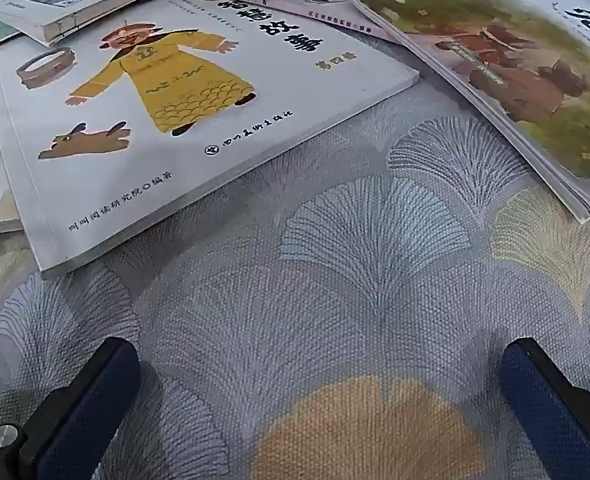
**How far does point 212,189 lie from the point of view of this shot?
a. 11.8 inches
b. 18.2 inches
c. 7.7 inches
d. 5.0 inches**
d

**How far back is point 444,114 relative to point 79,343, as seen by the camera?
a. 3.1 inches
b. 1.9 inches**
b

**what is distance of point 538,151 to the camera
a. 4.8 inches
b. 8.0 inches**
a

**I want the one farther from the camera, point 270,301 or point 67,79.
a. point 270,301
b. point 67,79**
b

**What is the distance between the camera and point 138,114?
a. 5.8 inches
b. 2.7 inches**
a

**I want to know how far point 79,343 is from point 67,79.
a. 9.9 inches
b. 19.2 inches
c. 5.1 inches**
c

